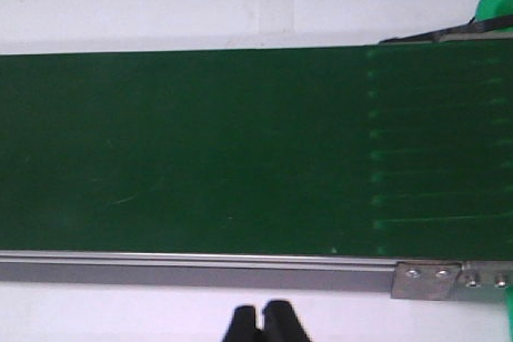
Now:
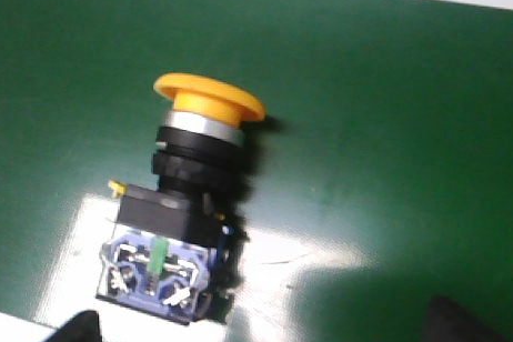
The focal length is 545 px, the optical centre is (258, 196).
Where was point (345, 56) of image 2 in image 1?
[169, 80]
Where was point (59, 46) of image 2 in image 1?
[5, 101]
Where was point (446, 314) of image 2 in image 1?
on the gripper
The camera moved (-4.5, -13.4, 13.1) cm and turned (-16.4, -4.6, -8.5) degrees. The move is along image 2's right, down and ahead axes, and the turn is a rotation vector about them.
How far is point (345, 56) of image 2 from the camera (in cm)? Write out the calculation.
Match in image 1: (169, 80)
Lens distortion: small
With the camera's turn undone = (169, 80) rotated by (16.4, 4.6, 8.5) degrees = (238, -107)
Parallax in y = -107 - 56 = -163 px
Pixels from centre = -107 - 196 = -303 px
Depth = (focal length * move down - pixels from centre * move ahead) / parallax = (545 * (-13.4) - (-303) * 13.1) / (-163) = (-7303 - (-3969.3)) / (-163) = -3333.7 / (-163) = 20.5 cm
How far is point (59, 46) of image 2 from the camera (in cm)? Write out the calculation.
Match in image 1: (5, 101)
Lens distortion: small
With the camera's turn undone = (5, 101) rotated by (16.4, 4.6, 8.5) degrees = (63, -104)
Parallax in y = -104 - 46 = -150 px
Pixels from centre = -104 - 196 = -300 px
Depth = (focal length * move down - pixels from centre * move ahead) / parallax = (545 * (-13.4) - (-300) * 13.1) / (-150) = (-7303 - (-3930)) / (-150) = -3373 / (-150) = 22.5 cm
